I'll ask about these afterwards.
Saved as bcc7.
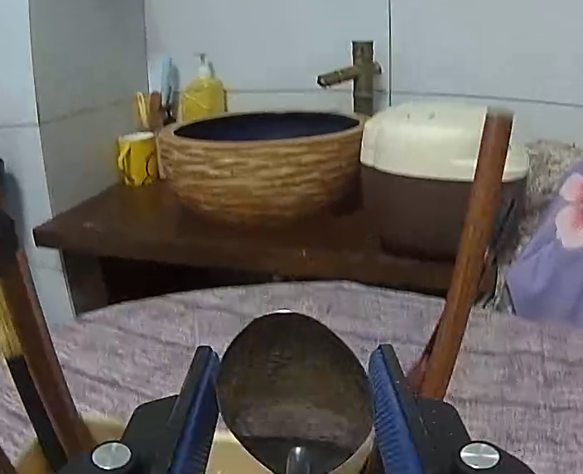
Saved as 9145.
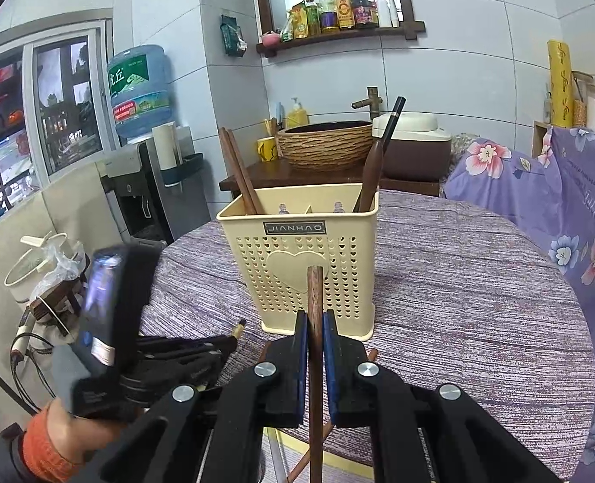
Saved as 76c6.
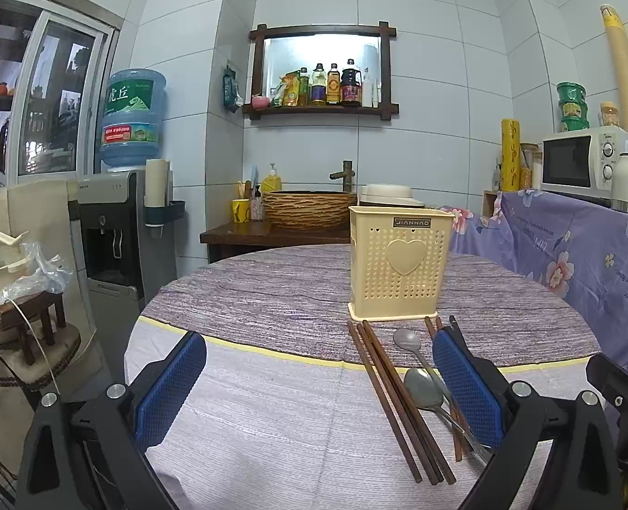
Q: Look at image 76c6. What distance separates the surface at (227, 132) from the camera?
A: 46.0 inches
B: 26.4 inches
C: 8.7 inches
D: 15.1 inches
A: A: 46.0 inches
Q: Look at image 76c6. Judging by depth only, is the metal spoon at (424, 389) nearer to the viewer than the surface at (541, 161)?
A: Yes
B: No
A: A: Yes
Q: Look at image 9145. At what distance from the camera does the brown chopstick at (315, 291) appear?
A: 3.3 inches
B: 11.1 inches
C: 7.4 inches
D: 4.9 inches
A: D: 4.9 inches
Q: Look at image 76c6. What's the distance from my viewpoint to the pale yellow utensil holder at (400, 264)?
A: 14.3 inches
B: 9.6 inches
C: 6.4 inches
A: A: 14.3 inches
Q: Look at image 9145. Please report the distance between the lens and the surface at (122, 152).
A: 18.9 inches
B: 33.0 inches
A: B: 33.0 inches
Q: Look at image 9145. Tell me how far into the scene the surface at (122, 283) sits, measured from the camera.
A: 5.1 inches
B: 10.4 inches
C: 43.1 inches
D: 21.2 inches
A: A: 5.1 inches
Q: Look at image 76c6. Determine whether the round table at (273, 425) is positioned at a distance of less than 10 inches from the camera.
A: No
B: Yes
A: B: Yes
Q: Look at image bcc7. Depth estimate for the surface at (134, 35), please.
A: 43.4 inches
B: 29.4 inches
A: A: 43.4 inches
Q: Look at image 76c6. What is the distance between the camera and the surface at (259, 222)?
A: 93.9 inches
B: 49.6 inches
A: B: 49.6 inches
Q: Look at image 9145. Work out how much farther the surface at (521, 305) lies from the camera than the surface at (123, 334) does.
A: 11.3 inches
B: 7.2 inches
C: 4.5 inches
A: C: 4.5 inches
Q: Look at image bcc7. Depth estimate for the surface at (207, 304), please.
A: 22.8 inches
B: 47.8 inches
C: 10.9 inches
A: A: 22.8 inches
